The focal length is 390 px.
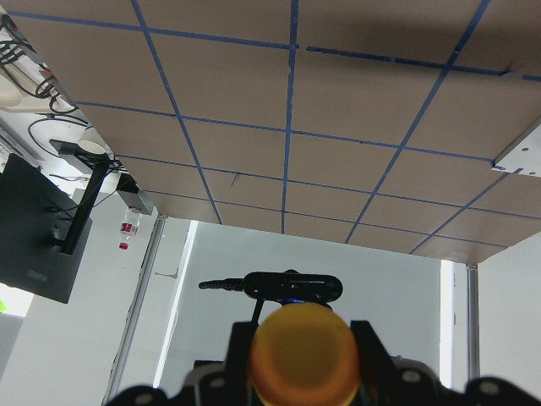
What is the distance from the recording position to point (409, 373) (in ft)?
0.37

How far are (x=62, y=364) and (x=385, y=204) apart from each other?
199.4cm

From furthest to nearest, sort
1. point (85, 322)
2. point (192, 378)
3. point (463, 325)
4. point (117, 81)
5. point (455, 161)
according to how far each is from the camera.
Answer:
point (85, 322) > point (463, 325) > point (455, 161) > point (117, 81) > point (192, 378)

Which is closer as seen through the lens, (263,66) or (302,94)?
(263,66)

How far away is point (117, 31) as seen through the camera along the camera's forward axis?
0.65m

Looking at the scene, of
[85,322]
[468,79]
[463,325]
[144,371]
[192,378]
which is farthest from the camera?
[85,322]

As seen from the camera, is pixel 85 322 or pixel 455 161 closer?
pixel 455 161

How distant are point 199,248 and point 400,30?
1.69 meters

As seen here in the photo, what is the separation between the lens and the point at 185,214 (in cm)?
148.8

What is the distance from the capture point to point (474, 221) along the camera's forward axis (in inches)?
43.49

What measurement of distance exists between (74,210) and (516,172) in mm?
1309

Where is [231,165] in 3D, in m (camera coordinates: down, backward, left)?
(-0.100, -1.038, 0.108)

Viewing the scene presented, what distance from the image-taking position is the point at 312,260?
1.95 metres

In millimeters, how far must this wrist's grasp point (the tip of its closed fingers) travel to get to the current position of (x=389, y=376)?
52

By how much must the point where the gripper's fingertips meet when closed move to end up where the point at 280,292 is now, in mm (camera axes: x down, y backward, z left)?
(28, -218, 4)

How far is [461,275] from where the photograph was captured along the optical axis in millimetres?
1632

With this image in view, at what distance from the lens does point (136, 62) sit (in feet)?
2.34

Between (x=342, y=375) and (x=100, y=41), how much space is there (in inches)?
28.27

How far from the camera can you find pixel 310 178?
1.03 meters

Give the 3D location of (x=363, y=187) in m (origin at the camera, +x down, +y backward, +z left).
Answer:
(-0.041, -1.026, -0.239)

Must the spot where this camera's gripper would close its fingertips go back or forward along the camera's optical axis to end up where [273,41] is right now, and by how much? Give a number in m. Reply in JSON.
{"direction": "forward", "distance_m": 0.452}

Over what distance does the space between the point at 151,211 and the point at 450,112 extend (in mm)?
1204

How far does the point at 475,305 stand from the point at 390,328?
39.0 cm

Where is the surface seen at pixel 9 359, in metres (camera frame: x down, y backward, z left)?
(0.847, -2.107, 1.418)

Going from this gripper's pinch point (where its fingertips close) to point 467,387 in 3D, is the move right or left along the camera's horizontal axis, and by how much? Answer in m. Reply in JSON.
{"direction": "right", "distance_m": 0.041}

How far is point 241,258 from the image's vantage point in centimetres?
200.7

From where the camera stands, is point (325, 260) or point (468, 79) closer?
point (468, 79)
